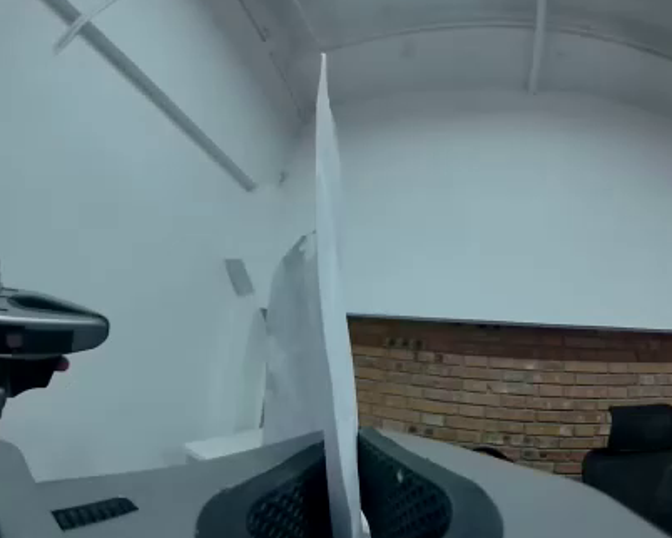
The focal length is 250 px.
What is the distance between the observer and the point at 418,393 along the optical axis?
1034 mm

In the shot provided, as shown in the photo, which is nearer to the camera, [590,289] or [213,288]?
[590,289]

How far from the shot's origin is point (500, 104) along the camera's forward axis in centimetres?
132.2

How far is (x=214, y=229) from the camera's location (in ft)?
4.239

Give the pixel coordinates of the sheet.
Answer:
(321,281)

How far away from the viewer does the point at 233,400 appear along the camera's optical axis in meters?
1.206

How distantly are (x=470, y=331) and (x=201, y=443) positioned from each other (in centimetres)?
126.0

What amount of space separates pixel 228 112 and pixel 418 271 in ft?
4.424

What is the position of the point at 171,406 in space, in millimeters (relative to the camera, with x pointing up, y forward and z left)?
(-609, 957, 780)

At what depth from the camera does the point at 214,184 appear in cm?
129.1

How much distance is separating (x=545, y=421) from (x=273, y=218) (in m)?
1.849

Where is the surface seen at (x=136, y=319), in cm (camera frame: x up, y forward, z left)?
(-18.5, 89.8, 83.6)

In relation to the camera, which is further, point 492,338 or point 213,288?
point 213,288

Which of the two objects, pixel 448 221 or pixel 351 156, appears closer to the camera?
pixel 448 221

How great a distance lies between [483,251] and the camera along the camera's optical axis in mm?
1035

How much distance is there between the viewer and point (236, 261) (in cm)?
131.0

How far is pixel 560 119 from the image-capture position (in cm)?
112.6

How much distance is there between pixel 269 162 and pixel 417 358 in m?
1.485
